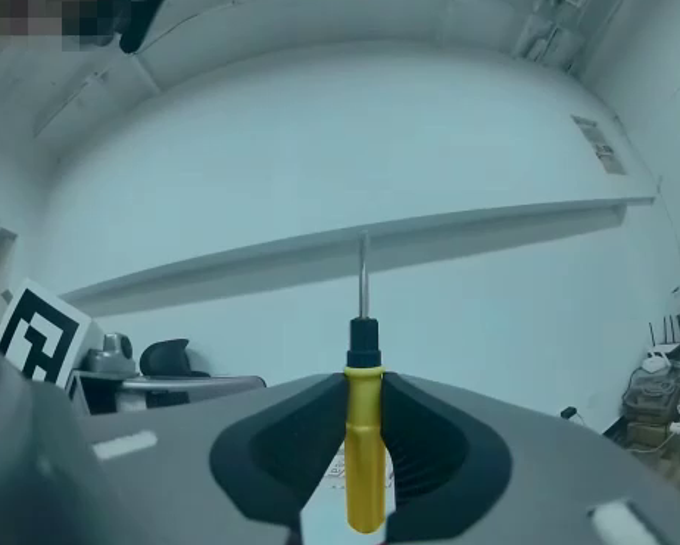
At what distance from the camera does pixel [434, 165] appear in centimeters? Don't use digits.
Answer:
eighty-nine centimetres
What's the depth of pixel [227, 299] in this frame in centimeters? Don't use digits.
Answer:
ninety-nine centimetres
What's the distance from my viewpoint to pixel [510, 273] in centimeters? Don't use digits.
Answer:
ninety centimetres
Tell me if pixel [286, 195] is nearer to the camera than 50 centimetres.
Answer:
no
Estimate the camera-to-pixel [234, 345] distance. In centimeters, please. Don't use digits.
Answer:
ninety-four centimetres
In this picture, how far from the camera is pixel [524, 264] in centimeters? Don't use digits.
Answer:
ninety centimetres
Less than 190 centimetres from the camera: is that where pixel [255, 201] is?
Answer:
yes
